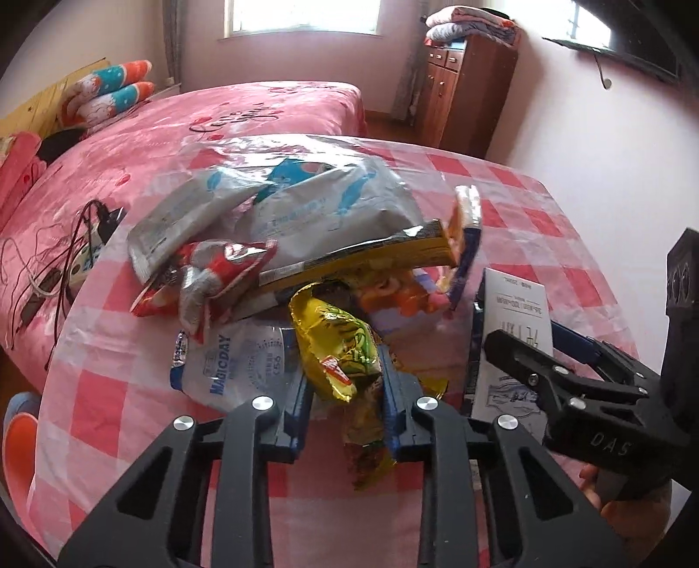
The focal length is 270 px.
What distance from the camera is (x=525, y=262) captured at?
8.98 inches

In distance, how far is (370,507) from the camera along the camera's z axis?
0.10 meters

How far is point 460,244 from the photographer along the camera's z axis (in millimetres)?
142

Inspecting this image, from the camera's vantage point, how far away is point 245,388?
4.57 inches

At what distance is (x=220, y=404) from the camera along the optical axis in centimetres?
11.0

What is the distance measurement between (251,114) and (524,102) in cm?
124.3

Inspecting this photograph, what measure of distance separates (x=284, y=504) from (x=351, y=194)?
0.631 feet

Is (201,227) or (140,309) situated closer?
(140,309)

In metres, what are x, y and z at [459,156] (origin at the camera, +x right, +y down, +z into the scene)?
(0.185, -0.210, 0.372)

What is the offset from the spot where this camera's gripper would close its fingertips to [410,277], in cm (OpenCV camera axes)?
(4.1, -4.0, 3.5)

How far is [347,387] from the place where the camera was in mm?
89

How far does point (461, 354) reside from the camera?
0.16 meters

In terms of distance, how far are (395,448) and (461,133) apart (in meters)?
1.64

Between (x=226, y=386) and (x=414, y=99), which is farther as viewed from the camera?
(x=414, y=99)

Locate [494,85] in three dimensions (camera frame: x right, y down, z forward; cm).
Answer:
(80.7, -108.0, 97.9)

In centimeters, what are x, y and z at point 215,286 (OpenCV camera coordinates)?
(-6.8, 0.1, 13.0)

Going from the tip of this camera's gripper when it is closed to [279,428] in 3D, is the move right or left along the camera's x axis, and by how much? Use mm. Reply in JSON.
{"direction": "left", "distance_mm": 19}

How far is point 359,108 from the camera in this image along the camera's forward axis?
120.3 centimetres

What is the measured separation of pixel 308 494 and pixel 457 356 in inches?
4.90

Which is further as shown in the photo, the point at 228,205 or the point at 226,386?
the point at 228,205

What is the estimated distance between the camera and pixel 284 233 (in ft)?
0.58

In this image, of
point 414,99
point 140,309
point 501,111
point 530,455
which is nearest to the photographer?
point 530,455

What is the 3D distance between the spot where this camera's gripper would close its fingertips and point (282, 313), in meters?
0.05

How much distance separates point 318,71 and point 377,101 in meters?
0.62

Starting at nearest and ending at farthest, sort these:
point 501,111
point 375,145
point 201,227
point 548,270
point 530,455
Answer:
1. point 530,455
2. point 201,227
3. point 548,270
4. point 375,145
5. point 501,111

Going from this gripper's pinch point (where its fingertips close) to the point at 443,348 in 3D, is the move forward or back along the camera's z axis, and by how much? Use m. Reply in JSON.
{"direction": "forward", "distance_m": 0.036}

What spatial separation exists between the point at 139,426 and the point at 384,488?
0.15 metres
